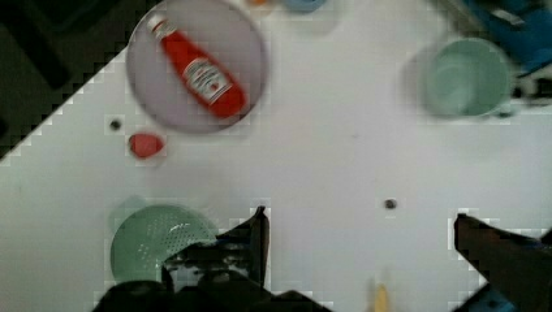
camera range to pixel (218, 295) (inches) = 3.7
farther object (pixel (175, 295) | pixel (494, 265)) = pixel (494, 265)
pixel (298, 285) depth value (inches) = 24.0
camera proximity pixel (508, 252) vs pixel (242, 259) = pixel (242, 259)
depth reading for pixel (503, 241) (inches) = 5.6
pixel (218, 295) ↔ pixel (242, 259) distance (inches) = 0.9
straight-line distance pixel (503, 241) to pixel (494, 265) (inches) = 0.4
